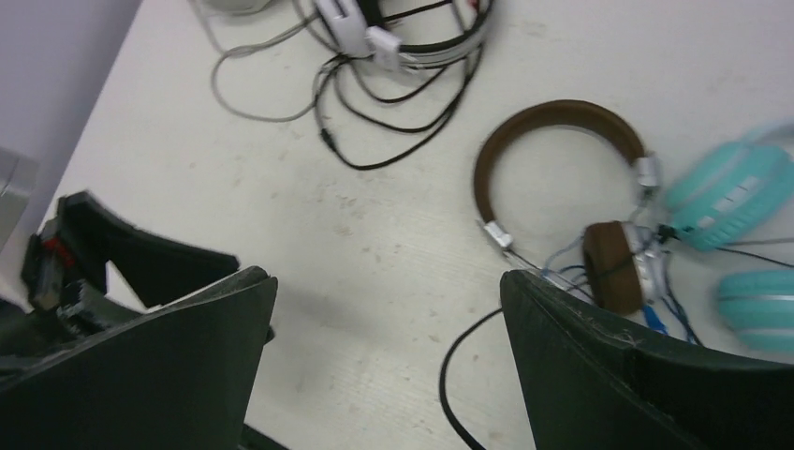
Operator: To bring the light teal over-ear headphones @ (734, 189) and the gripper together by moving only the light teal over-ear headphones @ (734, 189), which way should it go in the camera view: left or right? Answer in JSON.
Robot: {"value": "left"}
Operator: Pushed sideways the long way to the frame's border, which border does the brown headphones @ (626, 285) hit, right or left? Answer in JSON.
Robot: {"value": "left"}
